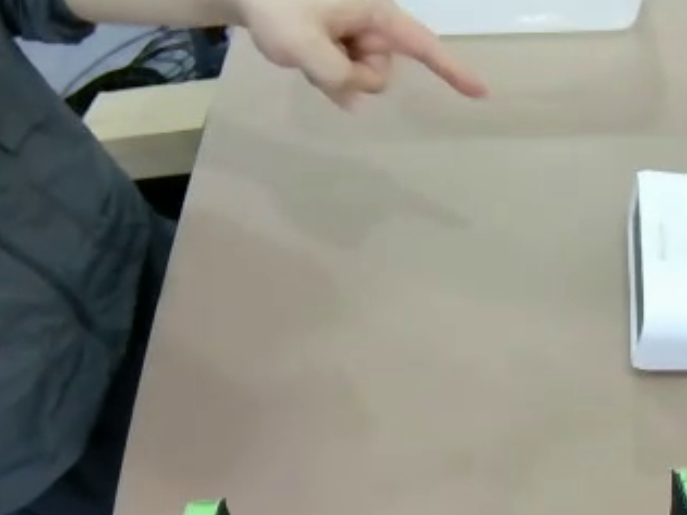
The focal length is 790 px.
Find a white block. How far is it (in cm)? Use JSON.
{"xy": [672, 305], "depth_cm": 48.5}
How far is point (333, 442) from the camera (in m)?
0.526
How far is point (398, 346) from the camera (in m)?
0.564
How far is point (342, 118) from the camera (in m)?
0.689
